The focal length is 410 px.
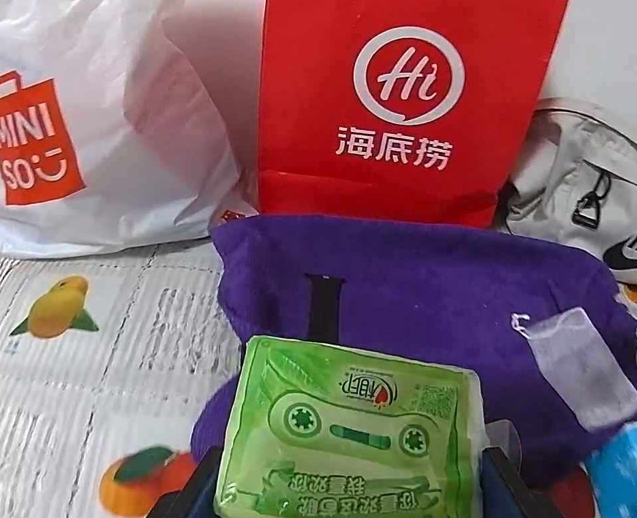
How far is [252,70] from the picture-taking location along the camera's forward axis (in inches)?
14.82

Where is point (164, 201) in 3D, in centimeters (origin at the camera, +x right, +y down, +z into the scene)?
(-12.1, -5.0, 30.8)

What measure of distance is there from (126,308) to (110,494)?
0.473ft

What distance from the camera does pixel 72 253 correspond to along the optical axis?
0.317m

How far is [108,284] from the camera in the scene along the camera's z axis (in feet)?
1.007

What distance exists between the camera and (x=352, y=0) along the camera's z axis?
0.259 m

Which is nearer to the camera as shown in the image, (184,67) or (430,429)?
(430,429)

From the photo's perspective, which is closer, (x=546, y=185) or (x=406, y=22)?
(x=406, y=22)

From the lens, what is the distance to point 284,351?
11.0 cm

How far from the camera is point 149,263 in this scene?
1.083 feet

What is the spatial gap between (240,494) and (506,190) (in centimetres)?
41.1

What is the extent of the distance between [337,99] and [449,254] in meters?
0.165

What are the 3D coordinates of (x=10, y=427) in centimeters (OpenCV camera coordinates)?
(-21.7, 9.8, 20.5)

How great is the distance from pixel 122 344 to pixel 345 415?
22.5 centimetres

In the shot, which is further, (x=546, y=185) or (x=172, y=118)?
(x=546, y=185)

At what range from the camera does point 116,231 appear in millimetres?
300

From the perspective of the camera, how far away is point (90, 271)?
0.316 meters

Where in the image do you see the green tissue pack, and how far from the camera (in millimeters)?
(352, 438), 94 millimeters

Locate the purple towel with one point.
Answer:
[429, 311]

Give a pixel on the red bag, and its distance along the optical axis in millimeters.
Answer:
[402, 71], 293 millimeters
